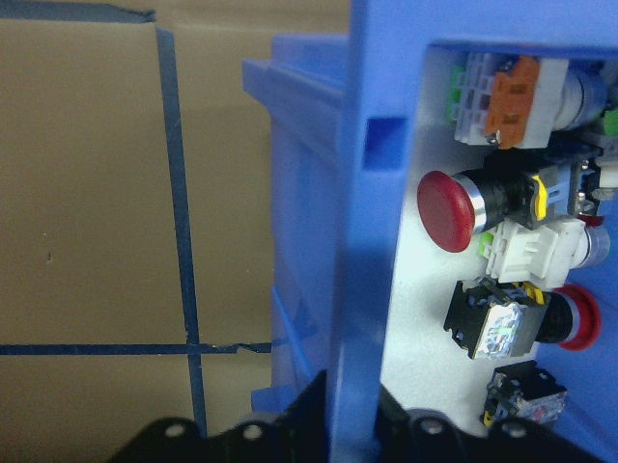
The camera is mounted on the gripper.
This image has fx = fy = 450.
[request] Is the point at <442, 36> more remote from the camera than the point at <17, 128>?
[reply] no
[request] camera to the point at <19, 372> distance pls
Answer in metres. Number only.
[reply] 0.356
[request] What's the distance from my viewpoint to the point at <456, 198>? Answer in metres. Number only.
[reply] 0.211
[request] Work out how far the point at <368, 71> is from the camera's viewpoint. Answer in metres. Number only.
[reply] 0.079
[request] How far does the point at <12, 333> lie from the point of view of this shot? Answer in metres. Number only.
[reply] 0.341
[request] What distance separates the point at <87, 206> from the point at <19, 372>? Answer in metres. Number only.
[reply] 0.162
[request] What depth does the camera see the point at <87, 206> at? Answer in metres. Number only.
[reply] 0.306
